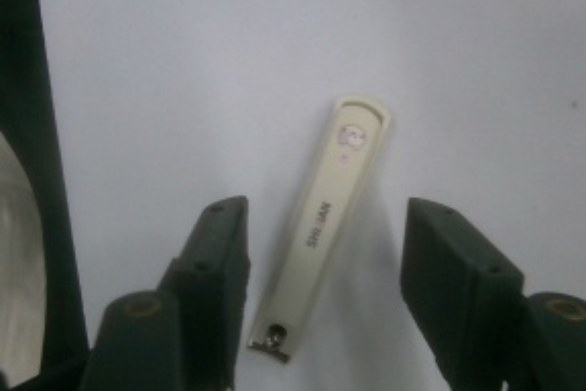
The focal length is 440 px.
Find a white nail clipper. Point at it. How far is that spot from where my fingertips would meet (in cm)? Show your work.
Where the fingertips would meet: pixel (321, 227), depth ≈ 11.2 cm
White nail clipper: pixel (350, 143), depth ≈ 12.1 cm
Ahead = object depth - fingertip depth = 12.1 - 11.2 = 0.9 cm
Right of the fingertips ≈ 0.9 cm
Down from the fingertips ≈ -2.2 cm
Total distance = sqrt(ahead^2 + right^2 + down^2) = sqrt(0.9^2 + 0.9^2 + (-2.2)^2) = 2.5 cm
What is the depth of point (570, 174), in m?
0.12
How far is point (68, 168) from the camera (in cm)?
12.4
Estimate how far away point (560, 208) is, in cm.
11.9
